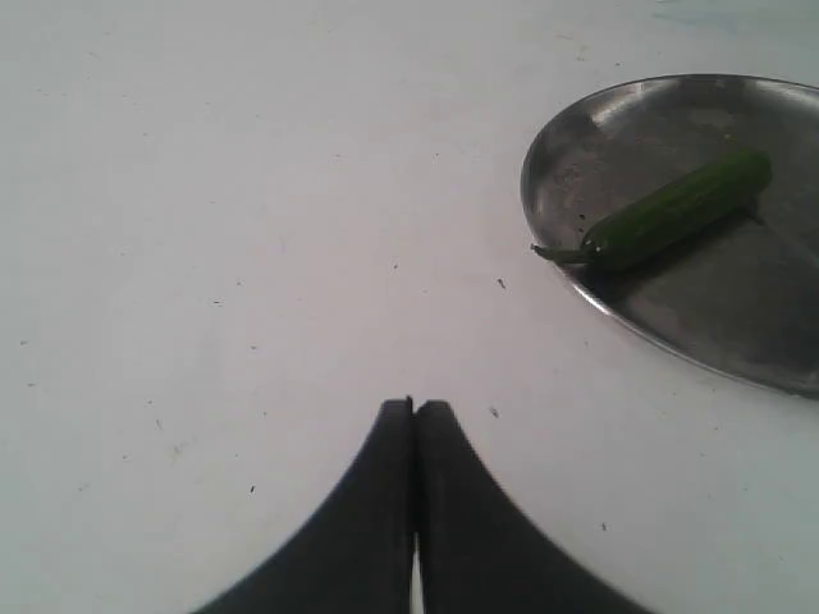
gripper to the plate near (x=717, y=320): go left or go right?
Right.
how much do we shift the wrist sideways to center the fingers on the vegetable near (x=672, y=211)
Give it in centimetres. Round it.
13cm right.
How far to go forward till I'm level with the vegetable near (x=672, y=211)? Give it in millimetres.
~199mm.
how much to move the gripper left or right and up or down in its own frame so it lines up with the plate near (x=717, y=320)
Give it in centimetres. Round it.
13cm right, 4cm down.
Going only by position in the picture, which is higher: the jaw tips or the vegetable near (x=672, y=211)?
The vegetable near (x=672, y=211).
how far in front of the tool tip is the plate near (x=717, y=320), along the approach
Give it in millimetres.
~155mm.
